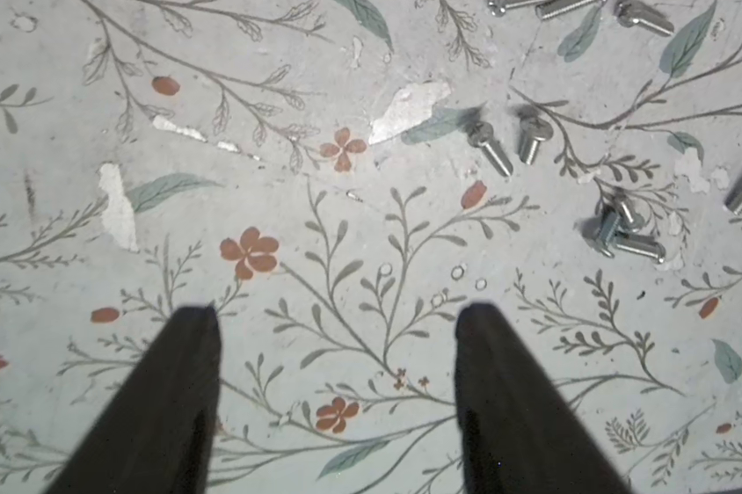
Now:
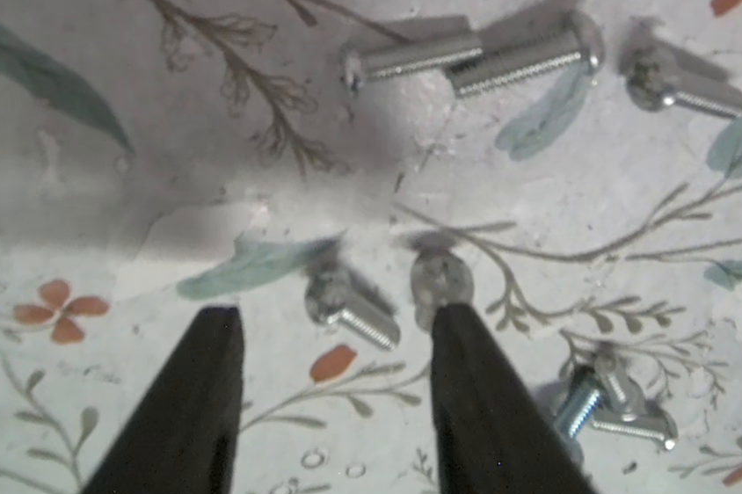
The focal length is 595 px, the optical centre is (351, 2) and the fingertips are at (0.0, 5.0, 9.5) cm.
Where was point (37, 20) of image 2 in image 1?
out of view
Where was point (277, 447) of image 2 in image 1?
[439, 261]
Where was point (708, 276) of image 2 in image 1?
[669, 142]
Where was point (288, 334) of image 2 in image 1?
[452, 172]
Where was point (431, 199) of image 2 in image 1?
[526, 84]
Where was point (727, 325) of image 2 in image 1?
[684, 179]
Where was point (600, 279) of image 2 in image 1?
[613, 141]
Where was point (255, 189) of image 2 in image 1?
[445, 74]
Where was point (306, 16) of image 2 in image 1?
out of view
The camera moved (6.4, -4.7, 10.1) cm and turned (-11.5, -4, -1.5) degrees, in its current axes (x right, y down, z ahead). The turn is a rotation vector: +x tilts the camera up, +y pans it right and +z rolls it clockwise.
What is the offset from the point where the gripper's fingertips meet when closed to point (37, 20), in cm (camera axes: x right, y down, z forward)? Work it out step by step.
Match in image 1: out of view, so can't triangulate
Estimated depth ≈ 8.6 cm
Right of the camera = (x - centre x) * depth / focal length = (37 - 351) * 8.6 / 595 = -4.5 cm
Down from the camera = (y - centre y) * depth / focal length = (20 - 2) * 8.6 / 595 = 0.3 cm
Offset = (right, down, depth) - fingertips = (-4.5, 0.3, 8.6) - (0.0, 5.0, 9.5) = (-4.5, -4.7, -0.9) cm
Between the fingers? no
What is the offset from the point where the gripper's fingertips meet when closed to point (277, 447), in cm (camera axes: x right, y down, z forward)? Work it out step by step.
Match in image 1: (439, 261)
Lens distortion: small
With the camera's turn undone = (439, 261) rotated by (11.5, 4, 1.5) degrees = (470, 133)
Shift in y = 133 - 447 = -314 px
Pixels from centre = 133 - 2 = 131 px
Depth = (focal length * move down - pixels from centre * move ahead) / shift = (595 * (-4.7) - 131 * 10.1) / (-314) = (-2796.5 - 1323.1) / (-314) = -4119.6 / (-314) = 13.1 cm
Right of the camera ≈ -1.6 cm
Down from the camera ≈ 9.2 cm
Offset = (right, down, depth) - fingertips = (-1.6, 9.2, 13.1) - (0.0, 5.0, 9.5) = (-1.6, 4.2, 3.6) cm
Between the fingers? no
